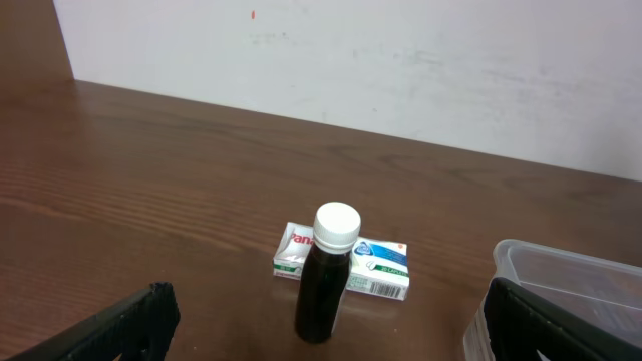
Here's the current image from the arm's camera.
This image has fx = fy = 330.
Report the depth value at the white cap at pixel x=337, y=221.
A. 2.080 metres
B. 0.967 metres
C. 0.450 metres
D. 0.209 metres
D
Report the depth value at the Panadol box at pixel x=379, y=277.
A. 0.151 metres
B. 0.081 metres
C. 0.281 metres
C
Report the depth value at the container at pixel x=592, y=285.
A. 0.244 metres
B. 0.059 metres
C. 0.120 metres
A
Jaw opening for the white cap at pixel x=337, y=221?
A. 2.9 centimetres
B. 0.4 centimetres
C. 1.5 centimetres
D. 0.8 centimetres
A
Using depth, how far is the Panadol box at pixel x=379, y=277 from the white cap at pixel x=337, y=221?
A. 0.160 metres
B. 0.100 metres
B
